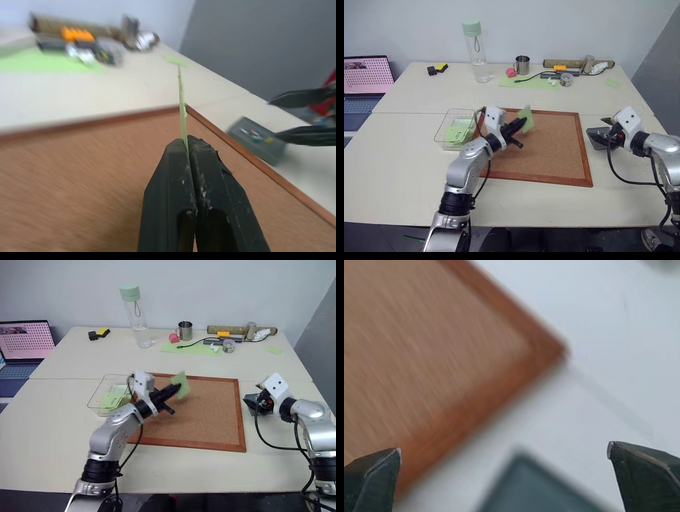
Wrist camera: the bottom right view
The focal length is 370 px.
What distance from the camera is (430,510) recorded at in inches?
5.93

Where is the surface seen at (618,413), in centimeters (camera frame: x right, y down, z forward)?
(6.5, 1.8, 23.2)

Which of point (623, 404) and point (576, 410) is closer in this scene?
point (576, 410)

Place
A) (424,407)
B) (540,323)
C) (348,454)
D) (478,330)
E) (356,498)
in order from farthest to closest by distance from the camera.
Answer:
(540,323) > (478,330) > (424,407) > (348,454) > (356,498)

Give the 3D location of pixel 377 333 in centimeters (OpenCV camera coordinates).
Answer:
(-6.8, -2.7, 18.1)

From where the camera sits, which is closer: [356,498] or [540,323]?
[356,498]

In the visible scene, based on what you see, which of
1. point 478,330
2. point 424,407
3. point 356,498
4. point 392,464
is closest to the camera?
point 356,498

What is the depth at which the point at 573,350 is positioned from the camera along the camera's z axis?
0.815 feet

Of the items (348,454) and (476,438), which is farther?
(476,438)

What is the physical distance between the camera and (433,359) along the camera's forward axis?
0.609 feet

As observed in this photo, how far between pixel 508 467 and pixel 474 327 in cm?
8.3

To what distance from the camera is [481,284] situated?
0.774 ft

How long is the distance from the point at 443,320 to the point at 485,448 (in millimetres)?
76

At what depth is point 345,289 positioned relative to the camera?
0.190 m

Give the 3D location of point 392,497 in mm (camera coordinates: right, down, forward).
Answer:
(-32, 30, 92)

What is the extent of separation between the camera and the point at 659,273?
364 millimetres

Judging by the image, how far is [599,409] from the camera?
0.227 meters

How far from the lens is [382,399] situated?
16.1 cm

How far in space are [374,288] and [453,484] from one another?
116 mm

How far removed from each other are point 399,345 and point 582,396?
0.113 meters

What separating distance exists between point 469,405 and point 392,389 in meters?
0.037

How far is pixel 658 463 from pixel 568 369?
0.157 metres

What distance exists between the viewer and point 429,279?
0.721 ft
